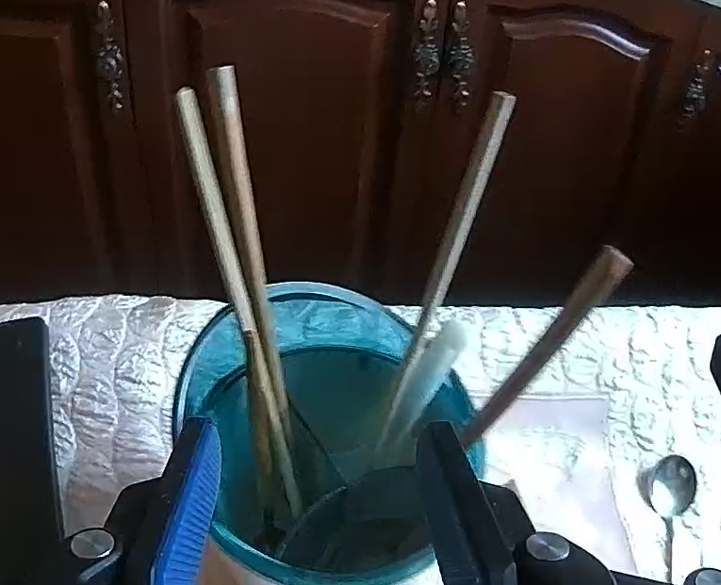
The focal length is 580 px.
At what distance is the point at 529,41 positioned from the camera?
2.291 ft

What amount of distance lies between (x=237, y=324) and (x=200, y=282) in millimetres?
688

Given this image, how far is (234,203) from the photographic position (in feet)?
0.698

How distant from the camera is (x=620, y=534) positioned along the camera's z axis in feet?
1.017

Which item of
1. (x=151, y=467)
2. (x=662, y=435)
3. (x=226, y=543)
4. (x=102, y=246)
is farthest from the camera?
(x=102, y=246)

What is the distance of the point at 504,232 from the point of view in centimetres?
90.6

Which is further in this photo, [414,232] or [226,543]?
[414,232]

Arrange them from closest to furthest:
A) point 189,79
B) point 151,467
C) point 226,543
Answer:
1. point 226,543
2. point 151,467
3. point 189,79

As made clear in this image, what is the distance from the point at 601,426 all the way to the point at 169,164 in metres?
0.629

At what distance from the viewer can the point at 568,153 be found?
32.33 inches

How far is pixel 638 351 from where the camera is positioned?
37.2 cm

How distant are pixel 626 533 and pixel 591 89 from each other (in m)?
0.645

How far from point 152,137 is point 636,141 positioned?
717mm

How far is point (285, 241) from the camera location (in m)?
0.863

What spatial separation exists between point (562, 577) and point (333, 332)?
18.9cm

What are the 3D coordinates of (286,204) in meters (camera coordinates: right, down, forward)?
(-0.104, -0.125, 0.819)

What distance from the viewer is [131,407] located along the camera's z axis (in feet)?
1.031

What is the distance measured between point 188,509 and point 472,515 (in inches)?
1.89

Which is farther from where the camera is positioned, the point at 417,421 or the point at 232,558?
the point at 417,421

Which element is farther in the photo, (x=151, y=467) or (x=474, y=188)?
(x=151, y=467)

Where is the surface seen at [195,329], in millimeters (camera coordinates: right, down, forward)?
(-99, 22, 339)

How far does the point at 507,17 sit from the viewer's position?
2.210 ft

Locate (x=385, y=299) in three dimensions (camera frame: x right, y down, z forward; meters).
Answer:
(0.042, 0.011, 0.965)
